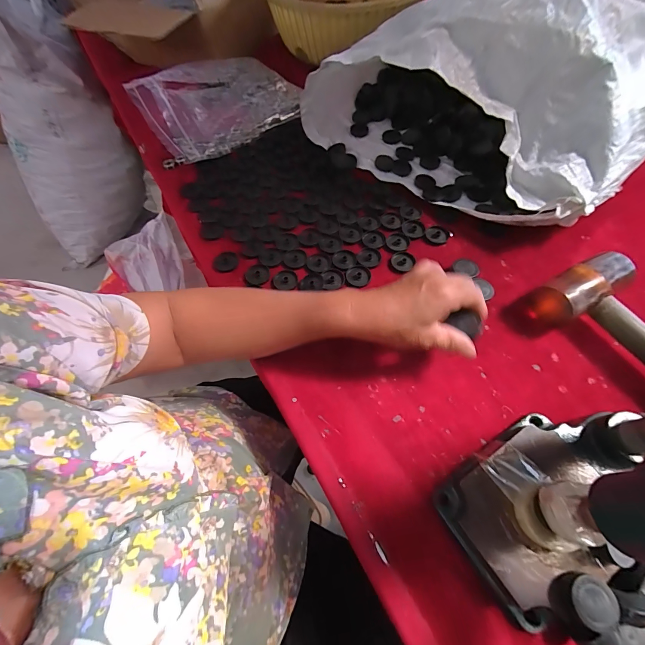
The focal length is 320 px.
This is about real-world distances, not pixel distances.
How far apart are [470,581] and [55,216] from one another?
5.246ft

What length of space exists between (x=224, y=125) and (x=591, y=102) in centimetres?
54.1

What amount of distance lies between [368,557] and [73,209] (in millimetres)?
1484

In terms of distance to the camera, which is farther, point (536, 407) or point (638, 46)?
point (638, 46)

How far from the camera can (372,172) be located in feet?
1.716

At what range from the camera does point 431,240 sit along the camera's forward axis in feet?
1.479

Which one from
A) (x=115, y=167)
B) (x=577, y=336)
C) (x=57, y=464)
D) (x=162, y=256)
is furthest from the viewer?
(x=115, y=167)

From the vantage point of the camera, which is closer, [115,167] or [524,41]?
[524,41]

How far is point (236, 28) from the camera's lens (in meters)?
0.620

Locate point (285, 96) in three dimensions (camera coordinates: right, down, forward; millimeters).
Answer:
(-70, -433, 611)

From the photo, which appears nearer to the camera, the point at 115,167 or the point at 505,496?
the point at 505,496

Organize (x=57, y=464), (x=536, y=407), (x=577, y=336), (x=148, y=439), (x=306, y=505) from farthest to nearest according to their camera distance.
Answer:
1. (x=306, y=505)
2. (x=577, y=336)
3. (x=536, y=407)
4. (x=148, y=439)
5. (x=57, y=464)

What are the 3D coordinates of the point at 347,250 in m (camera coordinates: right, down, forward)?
(0.035, -0.100, 0.447)

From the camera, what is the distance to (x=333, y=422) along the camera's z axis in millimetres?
343

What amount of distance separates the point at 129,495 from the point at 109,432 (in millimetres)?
48

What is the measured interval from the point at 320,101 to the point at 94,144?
0.964 m

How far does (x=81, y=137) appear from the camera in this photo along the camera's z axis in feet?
3.414

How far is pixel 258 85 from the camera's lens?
61.3 cm

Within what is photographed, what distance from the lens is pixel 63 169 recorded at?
1103 millimetres

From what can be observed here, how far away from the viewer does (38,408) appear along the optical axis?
0.200 metres

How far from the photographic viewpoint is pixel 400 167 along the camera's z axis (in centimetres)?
51.9

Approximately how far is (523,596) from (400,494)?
11.0 centimetres

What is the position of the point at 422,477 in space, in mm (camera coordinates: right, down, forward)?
(98, 153, 314)
